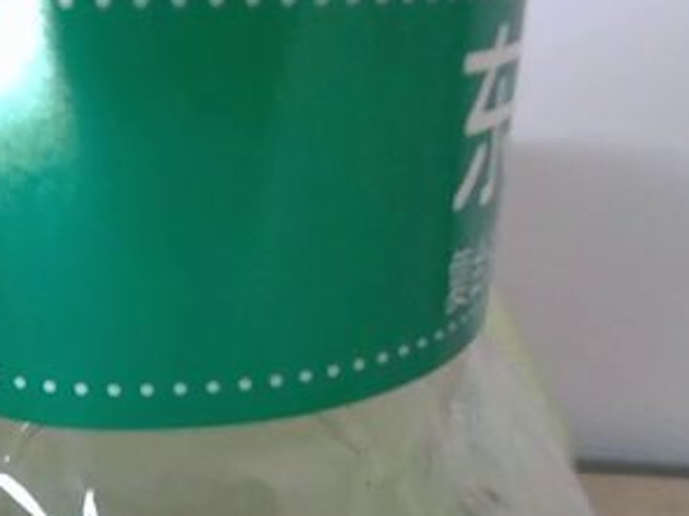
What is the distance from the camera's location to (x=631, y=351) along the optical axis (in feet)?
1.642

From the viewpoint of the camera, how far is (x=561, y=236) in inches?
17.83

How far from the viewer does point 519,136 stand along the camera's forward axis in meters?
0.418

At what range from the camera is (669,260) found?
452 millimetres

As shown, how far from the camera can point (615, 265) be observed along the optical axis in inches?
18.12

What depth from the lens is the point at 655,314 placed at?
47.8 cm

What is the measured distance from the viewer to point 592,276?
0.468 metres
